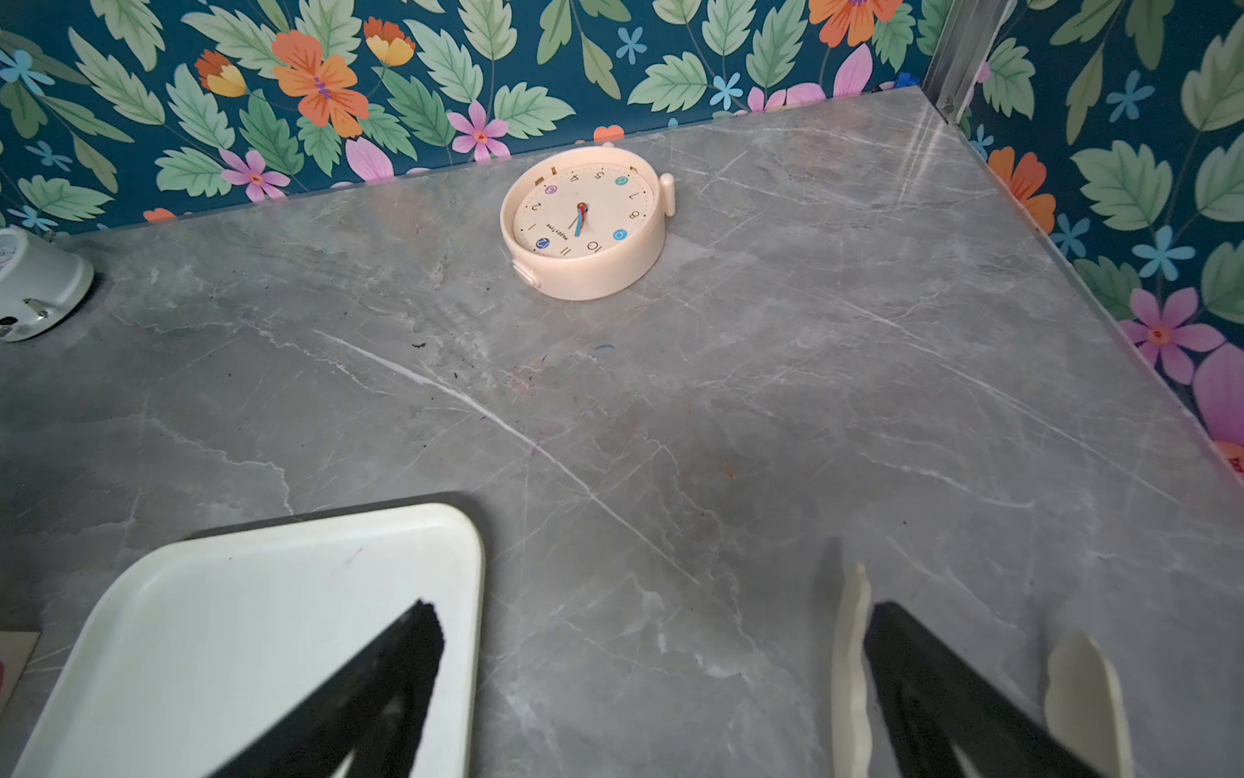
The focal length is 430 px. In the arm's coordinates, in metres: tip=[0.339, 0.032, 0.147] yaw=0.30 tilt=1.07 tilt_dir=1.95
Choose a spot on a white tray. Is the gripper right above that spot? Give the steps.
White tray: at (227, 625)
Where the gripper would land: (688, 661)
Error right in the picture ≈ -0.249 m
Error up in the picture ≈ 0.020 m
Picture right, in the arm's axes = (cos(yaw), sin(yaw)) = (cos(0.30), sin(0.30)) = (0.955, 0.296)
Picture up, in the arm's axes = (-sin(yaw), cos(yaw)) = (-0.296, 0.955)
Move = error right × picture right + error up × picture up = -0.249 × (0.955, 0.296) + 0.020 × (-0.296, 0.955) = (-0.244, -0.055) m
Goal = tip + move = (0.339, 0.032) + (-0.244, -0.055) = (0.095, -0.023) m
Length of the move = √((-0.244)² + (-0.055)²) = 0.250 m
Lined up (within 0.02 m)? 0.250 ≥ 0.02, so no
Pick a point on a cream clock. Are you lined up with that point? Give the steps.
Cream clock: at (585, 209)
Where the gripper would land: (688, 661)
Error right in the picture ≈ -0.058 m
Error up in the picture ≈ 0.275 m
Picture right, in the arm's axes = (cos(yaw), sin(yaw)) = (cos(0.30), sin(0.30)) = (0.955, 0.296)
Picture up, in the arm's axes = (-sin(yaw), cos(yaw)) = (-0.296, 0.955)
Move = error right × picture right + error up × picture up = -0.058 × (0.955, 0.296) + 0.275 × (-0.296, 0.955) = (-0.137, 0.245) m
Goal = tip + move = (0.339, 0.032) + (-0.137, 0.245) = (0.202, 0.277) m
Length of the move = √((-0.137)² + 0.245²) = 0.281 m
Lined up (within 0.02 m)? 0.281 ≥ 0.02, so no
